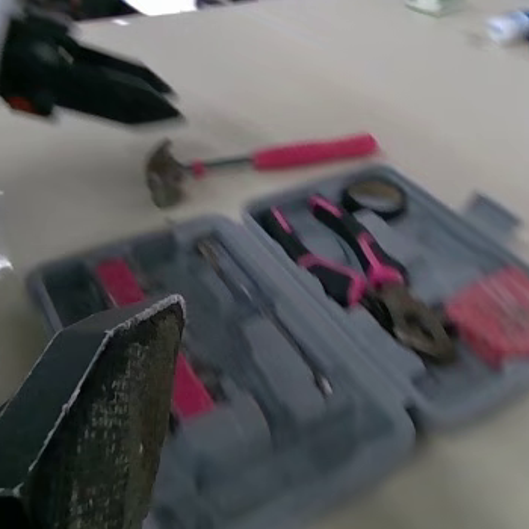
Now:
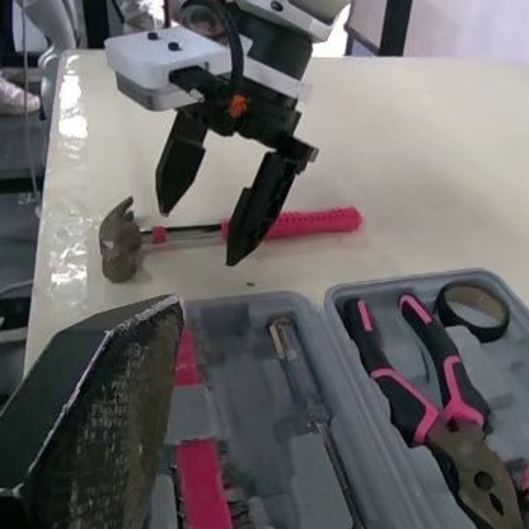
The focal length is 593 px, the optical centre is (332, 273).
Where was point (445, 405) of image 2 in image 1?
[368, 274]
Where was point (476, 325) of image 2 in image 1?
[380, 210]
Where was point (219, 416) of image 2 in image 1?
hidden
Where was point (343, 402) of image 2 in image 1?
[281, 288]
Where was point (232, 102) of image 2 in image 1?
moved
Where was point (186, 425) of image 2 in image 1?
hidden
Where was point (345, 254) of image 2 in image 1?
[249, 178]
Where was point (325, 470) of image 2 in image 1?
[279, 342]
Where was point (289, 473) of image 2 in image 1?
[248, 353]
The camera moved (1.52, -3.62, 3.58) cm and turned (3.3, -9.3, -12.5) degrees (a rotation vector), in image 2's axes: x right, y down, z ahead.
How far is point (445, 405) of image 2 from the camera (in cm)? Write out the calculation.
In image 1: (368, 274)
Lens distortion: small
Corrected for the turn = (368, 274) rotated by (-3.3, 9.3, 12.5) degrees = (461, 327)
Disparity in y = 327 − 405 = -78 px
Pixels from centre = 327 − 273 = 54 px
Depth = (focal length × move down − pixels from centre × move ahead) ÷ disparity = (593 × (-3.62) − 54 × 3.58) ÷ (-78) = (-2146.66 − 193.32) ÷ (-78) = -2339.98 ÷ (-78) = 30.0 cm
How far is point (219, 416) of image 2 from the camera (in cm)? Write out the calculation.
In image 1: hidden, so can't triangulate
Depth ≈ 27.4 cm
